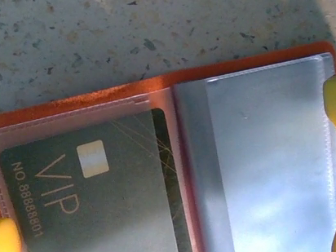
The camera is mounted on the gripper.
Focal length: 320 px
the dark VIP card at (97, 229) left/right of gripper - Left
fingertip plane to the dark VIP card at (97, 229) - 1.0 centimeters
